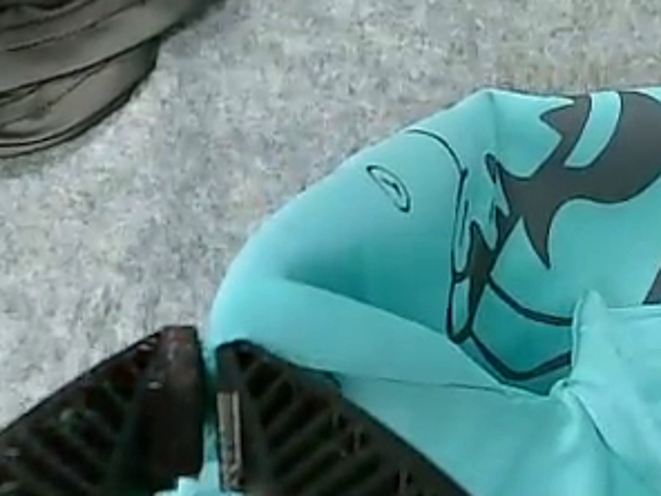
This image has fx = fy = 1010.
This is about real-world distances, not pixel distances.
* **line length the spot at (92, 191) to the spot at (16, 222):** 26 millimeters
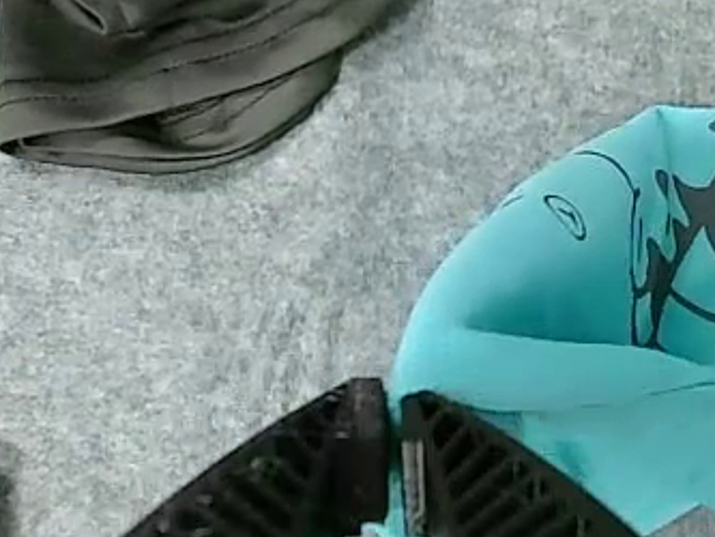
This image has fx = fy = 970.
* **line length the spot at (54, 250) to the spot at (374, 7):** 125 millimeters
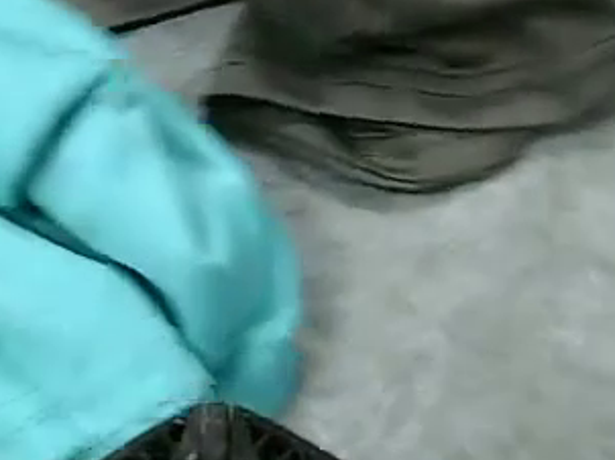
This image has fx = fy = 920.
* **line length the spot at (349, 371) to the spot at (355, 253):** 36 millimeters
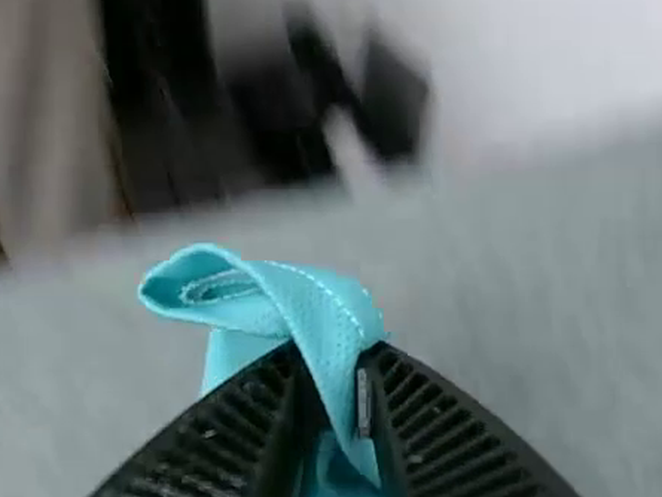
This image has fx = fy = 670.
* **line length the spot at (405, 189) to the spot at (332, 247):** 87 millimeters
